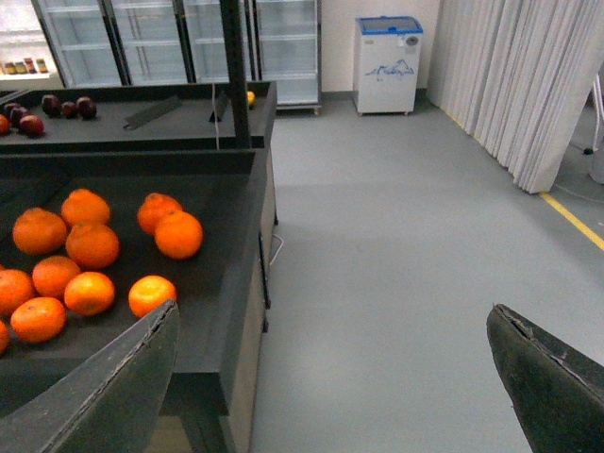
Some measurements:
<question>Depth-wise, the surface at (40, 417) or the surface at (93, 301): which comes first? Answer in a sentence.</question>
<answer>The closer one is the surface at (40, 417).</answer>
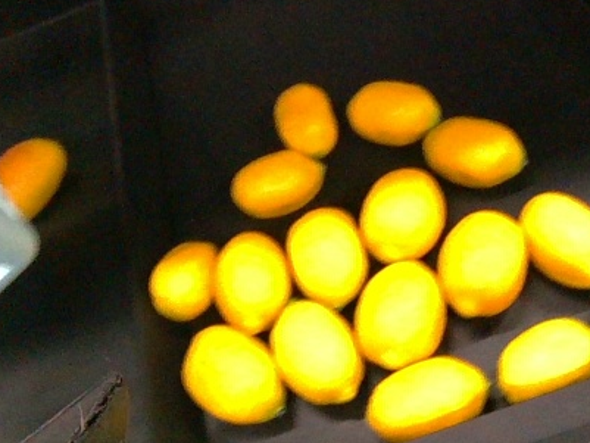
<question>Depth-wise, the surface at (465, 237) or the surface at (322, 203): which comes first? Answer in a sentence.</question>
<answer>The closer one is the surface at (465, 237).</answer>
